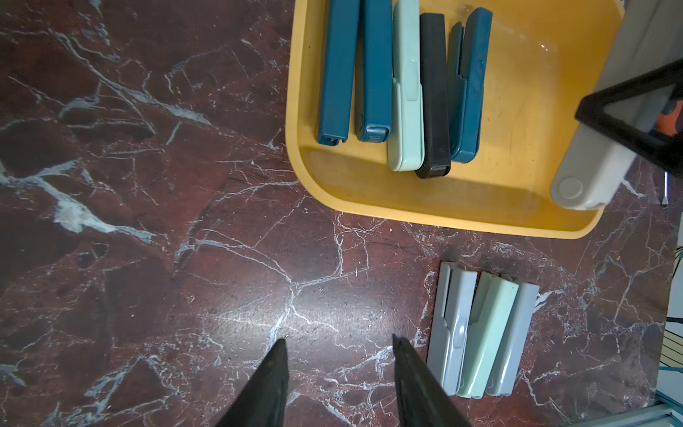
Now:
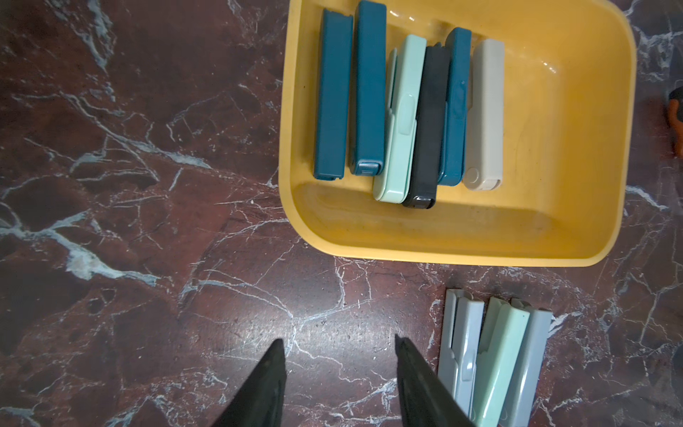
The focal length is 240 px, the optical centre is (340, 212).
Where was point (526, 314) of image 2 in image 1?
[515, 286]
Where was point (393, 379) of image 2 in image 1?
[386, 347]
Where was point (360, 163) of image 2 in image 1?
[368, 129]
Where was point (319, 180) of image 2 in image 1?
[323, 145]
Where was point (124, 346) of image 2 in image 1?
[116, 303]
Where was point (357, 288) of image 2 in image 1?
[355, 256]
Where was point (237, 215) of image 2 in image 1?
[237, 175]
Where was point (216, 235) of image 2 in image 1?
[214, 194]
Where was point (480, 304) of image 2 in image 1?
[473, 275]
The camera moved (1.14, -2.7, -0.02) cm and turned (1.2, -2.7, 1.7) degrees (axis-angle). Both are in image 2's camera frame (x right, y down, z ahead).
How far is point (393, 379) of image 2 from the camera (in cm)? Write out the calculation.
Match in image 1: (386, 347)
Lens distortion: small, but non-square pixels can throw off triangulation
Estimated depth ~ 27.0 cm
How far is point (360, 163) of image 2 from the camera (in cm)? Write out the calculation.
Match in image 1: (368, 129)
Lens distortion: small
With the camera's turn undone = (368, 129) rotated by (-1.2, 2.7, -1.7) degrees = (377, 133)
Disparity in y = 133 - 163 = -30 px
Pixels from centre = 133 - 212 = -79 px
Depth = (focal length * move down - pixels from centre * move ahead) / disparity = (240 * (-2.7) - (-79) * (-0.02)) / (-30) = (-648 - 1.58) / (-30) = -649.58 / (-30) = 21.7 cm
